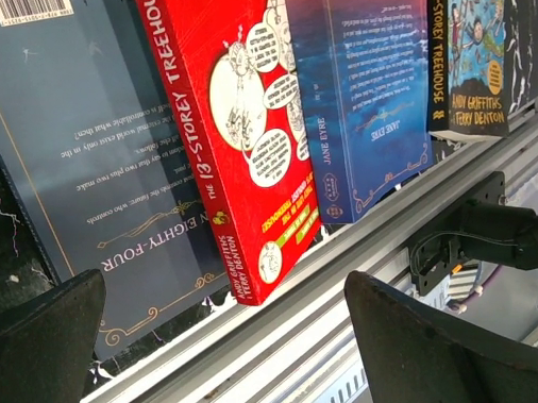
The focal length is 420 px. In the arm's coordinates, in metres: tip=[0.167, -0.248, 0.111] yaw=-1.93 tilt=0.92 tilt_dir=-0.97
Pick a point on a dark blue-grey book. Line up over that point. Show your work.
Dark blue-grey book: at (46, 46)
Going straight down, the gripper lands at: (130, 243)
Error right in the picture ≈ -0.038 m
Error up in the picture ≈ 0.090 m
Picture right, in the arm's axes = (cos(yaw), sin(yaw)) = (cos(-1.93), sin(-1.93)) = (-0.352, -0.936)
Picture up, in the arm's axes = (-sin(yaw), cos(yaw)) = (0.936, -0.352)
Move = error right * picture right + error up * picture up = -0.038 * (-0.352, -0.936) + 0.090 * (0.936, -0.352) = (0.098, 0.004) m
Target = tip + move = (0.167, -0.248) + (0.098, 0.004) = (0.265, -0.244) m
Distance to move = sqrt(0.098^2 + 0.004^2) = 0.098 m
Already lined up (within 0.02 m)? 0.098 >= 0.02, so no
